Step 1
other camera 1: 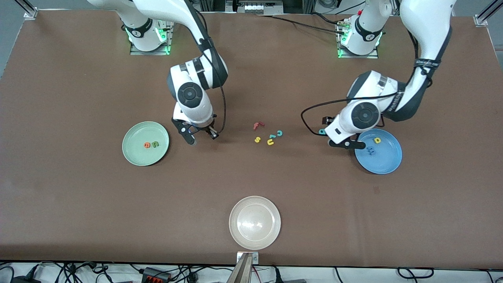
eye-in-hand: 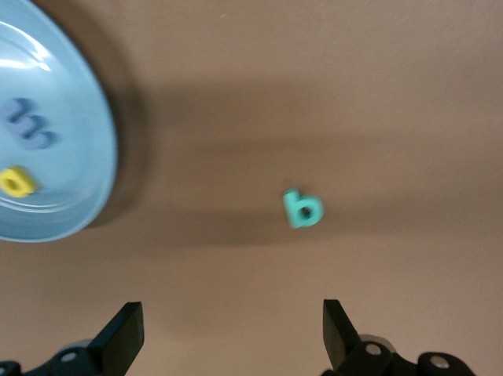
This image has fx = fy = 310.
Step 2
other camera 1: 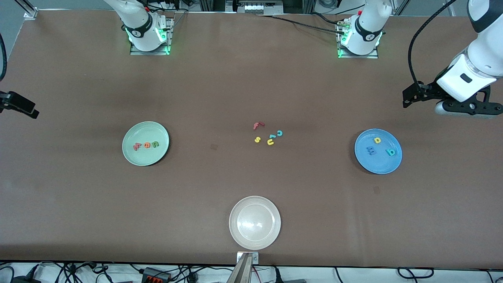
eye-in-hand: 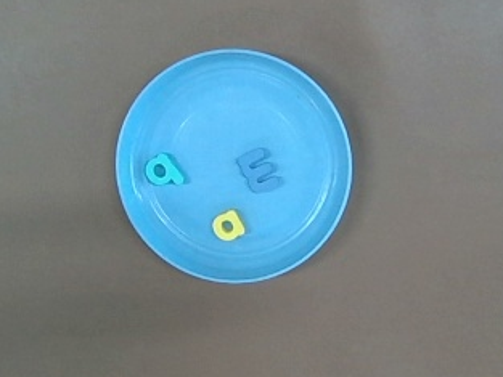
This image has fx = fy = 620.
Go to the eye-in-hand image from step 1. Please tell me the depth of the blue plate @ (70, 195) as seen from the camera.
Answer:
Approximately 9.9 inches
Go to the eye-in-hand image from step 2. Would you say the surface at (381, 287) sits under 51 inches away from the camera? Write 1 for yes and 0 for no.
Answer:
1
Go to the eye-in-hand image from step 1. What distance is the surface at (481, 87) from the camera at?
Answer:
Approximately 7.5 inches
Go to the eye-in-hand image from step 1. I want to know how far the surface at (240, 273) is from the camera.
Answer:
Approximately 10.9 inches
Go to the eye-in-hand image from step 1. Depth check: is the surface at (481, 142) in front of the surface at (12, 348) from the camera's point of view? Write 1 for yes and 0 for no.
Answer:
1
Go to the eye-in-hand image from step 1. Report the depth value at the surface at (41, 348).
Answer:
Approximately 14.2 inches
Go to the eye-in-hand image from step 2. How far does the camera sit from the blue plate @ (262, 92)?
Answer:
Approximately 20.8 inches
